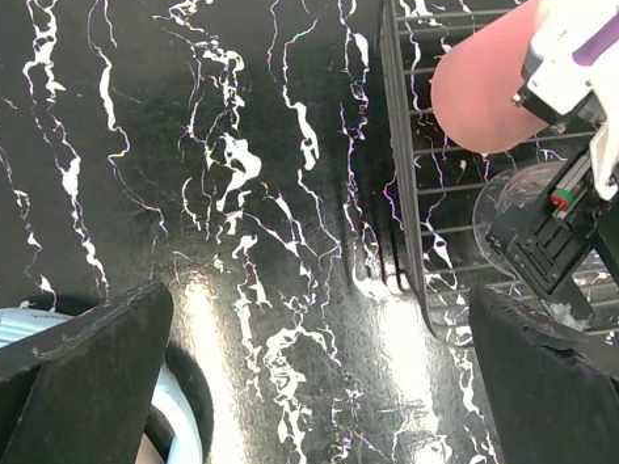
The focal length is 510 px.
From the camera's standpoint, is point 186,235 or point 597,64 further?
point 186,235

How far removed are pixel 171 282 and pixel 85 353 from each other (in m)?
0.293

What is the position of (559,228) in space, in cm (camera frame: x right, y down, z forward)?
(11.4, -0.2, 22.9)

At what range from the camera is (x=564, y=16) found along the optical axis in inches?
7.41

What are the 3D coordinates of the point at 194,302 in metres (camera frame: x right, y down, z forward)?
(-0.085, 0.052, 0.385)

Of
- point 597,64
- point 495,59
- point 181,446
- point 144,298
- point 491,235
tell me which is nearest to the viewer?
point 144,298

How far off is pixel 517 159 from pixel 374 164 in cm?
11.7

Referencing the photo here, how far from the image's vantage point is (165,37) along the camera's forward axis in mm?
389

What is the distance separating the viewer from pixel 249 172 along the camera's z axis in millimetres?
390

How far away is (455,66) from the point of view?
33.9 centimetres

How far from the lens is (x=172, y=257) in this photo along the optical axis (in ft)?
1.261

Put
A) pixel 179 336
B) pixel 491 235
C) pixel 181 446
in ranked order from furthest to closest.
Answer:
pixel 179 336
pixel 181 446
pixel 491 235

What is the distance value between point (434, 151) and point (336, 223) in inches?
3.80

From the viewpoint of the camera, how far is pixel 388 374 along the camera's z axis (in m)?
0.393

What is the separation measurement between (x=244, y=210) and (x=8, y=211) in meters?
0.171

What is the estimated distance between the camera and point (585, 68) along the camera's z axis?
17.6cm

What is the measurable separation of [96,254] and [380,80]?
9.97 inches

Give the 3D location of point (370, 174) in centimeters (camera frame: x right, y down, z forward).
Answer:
(4.7, -4.4, 39.6)

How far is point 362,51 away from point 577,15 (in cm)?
22.8

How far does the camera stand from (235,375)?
0.385 metres

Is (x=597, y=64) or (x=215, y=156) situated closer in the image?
(x=597, y=64)

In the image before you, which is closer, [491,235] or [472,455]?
[491,235]

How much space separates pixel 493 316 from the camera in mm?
128
